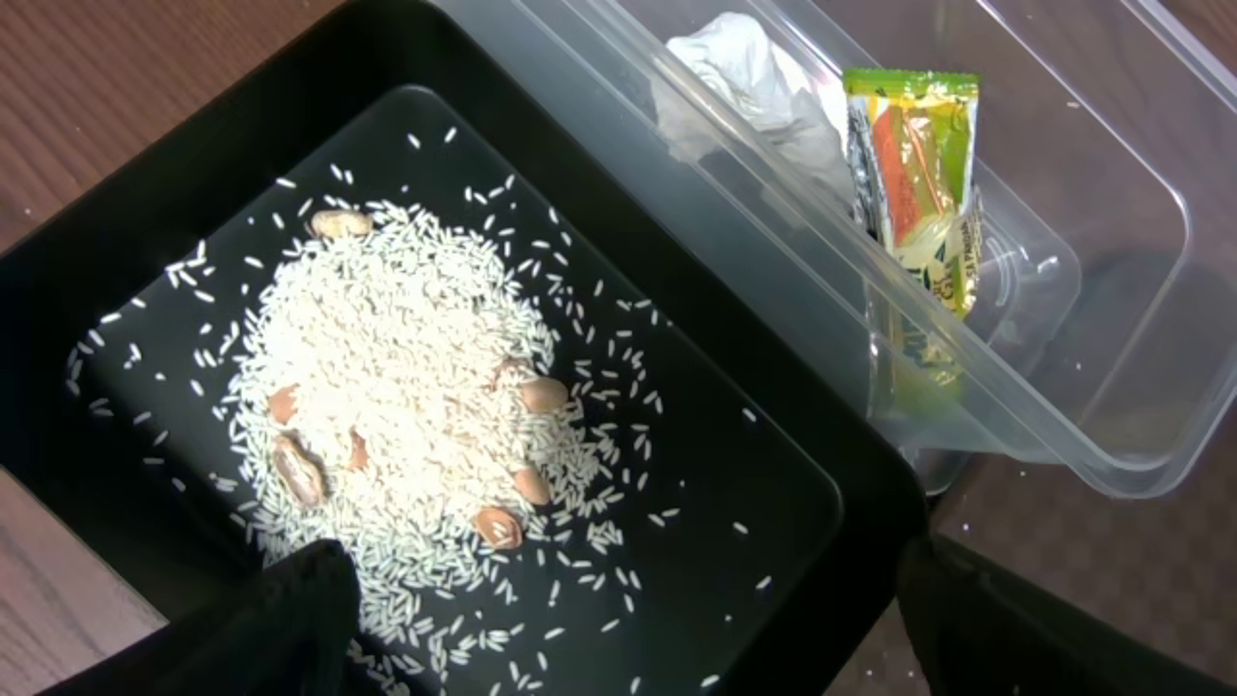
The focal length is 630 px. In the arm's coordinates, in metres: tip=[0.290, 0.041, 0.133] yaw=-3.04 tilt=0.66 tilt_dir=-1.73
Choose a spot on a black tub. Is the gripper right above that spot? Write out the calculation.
Black tub: at (812, 580)
Spot straight below the gripper: (543, 506)
Gap right in the picture ≈ 0.104 m
Gap up in the picture ≈ -0.029 m
Picture right, in the arm's axes = (cos(yaw), sin(yaw)) = (cos(-3.04), sin(-3.04)) = (-0.995, -0.101)
Picture up, in the arm's axes = (-sin(yaw), cos(yaw)) = (0.101, -0.995)
Move = gap right · picture right + gap up · picture up = 0.104 · (-0.995, -0.101) + (-0.029) · (0.101, -0.995) = (-0.106, 0.018) m
New position = tip + move = (0.290, 0.041) + (-0.106, 0.018) = (0.184, 0.059) m
Distance to move = √((-0.106)² + 0.018²) = 0.108 m
Lined up (within 0.02 m)? 0.108 ≥ 0.02, so no
